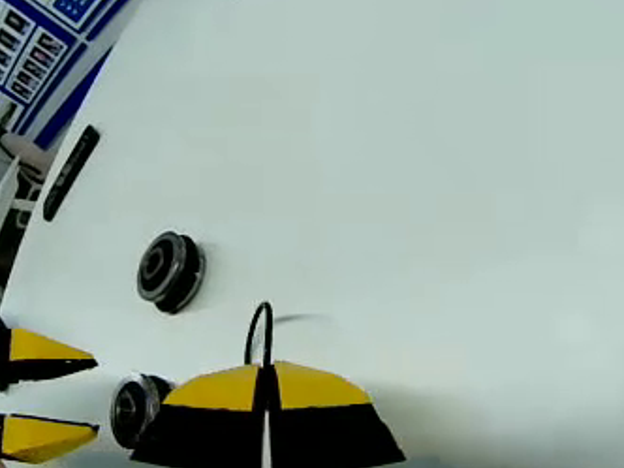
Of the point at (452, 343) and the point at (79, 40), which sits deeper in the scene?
The point at (79, 40).
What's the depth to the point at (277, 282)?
17.3 cm.
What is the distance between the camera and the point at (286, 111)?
22.5 cm.
